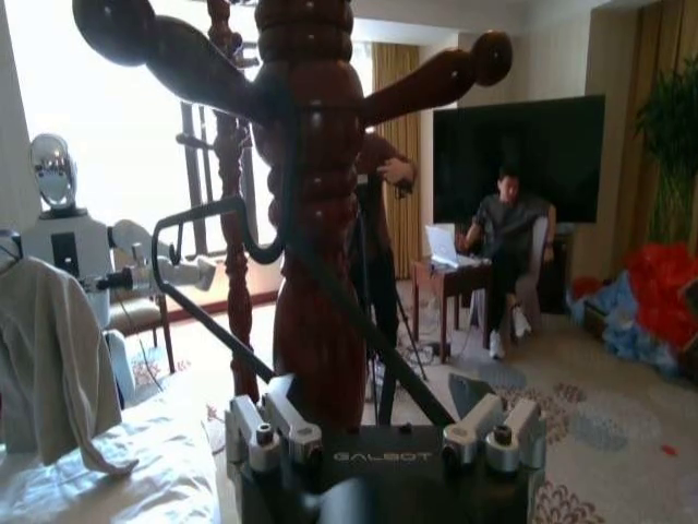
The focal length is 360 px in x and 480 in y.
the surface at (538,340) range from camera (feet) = 11.0
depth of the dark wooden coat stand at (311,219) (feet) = 0.9
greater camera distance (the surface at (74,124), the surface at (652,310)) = surface at (74,124)
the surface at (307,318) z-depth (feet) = 0.9
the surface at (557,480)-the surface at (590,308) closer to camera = surface at (557,480)
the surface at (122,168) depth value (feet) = 12.4
